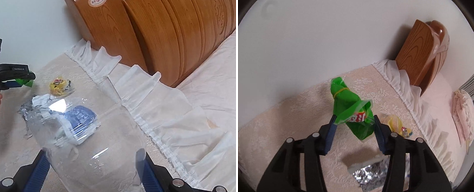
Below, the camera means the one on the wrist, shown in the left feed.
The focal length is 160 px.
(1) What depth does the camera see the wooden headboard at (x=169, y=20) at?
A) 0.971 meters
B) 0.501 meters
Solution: B)
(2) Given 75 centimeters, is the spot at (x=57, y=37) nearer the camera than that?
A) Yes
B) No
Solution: A)
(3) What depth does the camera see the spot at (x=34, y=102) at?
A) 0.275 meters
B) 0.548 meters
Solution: A)
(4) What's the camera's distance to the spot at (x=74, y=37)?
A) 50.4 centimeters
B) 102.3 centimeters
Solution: A)
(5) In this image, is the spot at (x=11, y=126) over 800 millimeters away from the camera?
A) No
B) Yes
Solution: A)
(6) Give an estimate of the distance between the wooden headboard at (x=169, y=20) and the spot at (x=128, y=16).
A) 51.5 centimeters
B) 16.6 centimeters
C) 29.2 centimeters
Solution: B)
